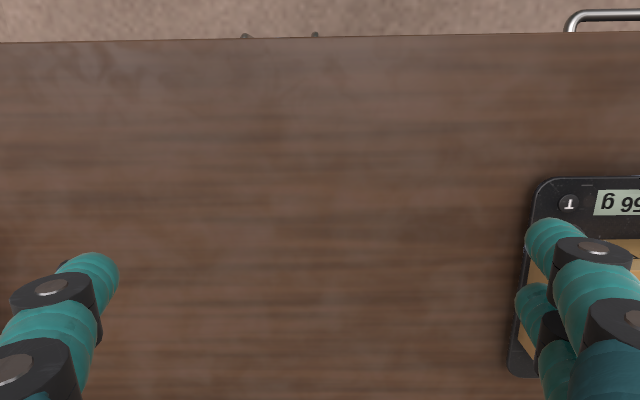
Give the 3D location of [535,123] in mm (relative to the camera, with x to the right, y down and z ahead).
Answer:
(192, -68, 340)

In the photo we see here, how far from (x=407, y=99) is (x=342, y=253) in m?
0.159

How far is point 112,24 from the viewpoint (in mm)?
1150

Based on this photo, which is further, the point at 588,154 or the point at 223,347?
the point at 223,347

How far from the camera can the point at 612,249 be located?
95 mm

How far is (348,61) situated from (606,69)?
0.723 ft

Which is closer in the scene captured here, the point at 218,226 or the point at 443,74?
the point at 443,74

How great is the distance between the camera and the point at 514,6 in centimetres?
111.9

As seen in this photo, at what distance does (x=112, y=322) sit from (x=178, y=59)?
11.21 inches

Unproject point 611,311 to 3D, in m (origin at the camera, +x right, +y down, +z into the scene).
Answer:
(0.053, 0.020, 0.069)

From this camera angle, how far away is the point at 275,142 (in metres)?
0.348

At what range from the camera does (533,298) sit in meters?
0.120

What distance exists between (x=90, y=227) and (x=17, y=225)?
7.3 cm

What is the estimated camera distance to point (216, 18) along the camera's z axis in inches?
44.91

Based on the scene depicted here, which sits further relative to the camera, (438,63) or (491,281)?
(491,281)

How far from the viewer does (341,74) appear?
330mm

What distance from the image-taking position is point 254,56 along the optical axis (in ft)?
1.070

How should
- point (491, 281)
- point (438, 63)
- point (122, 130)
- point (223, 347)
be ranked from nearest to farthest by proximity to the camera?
point (438, 63)
point (122, 130)
point (491, 281)
point (223, 347)

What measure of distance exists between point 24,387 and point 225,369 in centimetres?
39.6

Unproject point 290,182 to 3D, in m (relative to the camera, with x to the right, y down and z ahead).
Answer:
(-0.028, -0.017, 0.360)

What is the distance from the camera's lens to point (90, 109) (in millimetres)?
342

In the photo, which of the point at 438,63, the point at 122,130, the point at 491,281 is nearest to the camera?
the point at 438,63

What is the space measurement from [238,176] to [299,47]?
128mm
